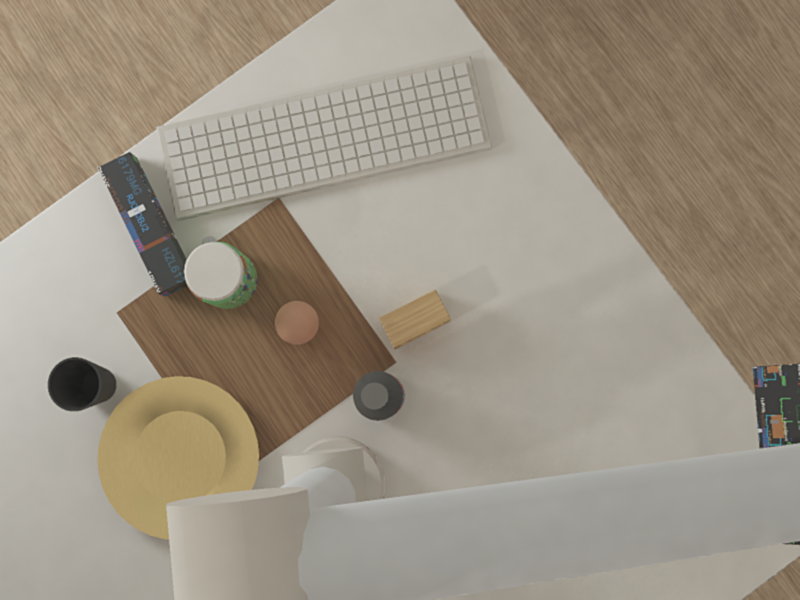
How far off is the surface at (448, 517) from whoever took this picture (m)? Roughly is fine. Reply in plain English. Close to 0.8 metres.
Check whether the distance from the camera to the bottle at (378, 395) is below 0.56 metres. Nope.
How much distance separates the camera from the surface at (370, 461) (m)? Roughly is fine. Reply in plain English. Its depth is about 1.5 metres.
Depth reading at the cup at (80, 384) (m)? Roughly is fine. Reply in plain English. Roughly 1.5 metres from the viewpoint.
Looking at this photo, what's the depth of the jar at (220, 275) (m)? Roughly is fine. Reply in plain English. It's about 1.4 metres away.
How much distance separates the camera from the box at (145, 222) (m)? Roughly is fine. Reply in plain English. I'd estimate 1.5 metres.
